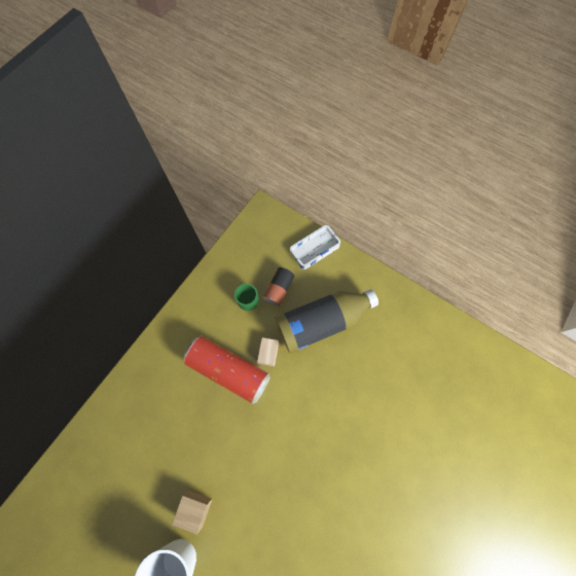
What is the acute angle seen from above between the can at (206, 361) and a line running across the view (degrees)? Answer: Approx. 29 deg.
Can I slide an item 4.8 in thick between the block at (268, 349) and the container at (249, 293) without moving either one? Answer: Nope.
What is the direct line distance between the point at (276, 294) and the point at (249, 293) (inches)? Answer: Approx. 2.2 in.
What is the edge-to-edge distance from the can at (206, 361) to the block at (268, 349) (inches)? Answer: Approx. 0.3 in.
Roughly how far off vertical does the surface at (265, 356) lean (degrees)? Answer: Approx. 90 deg.
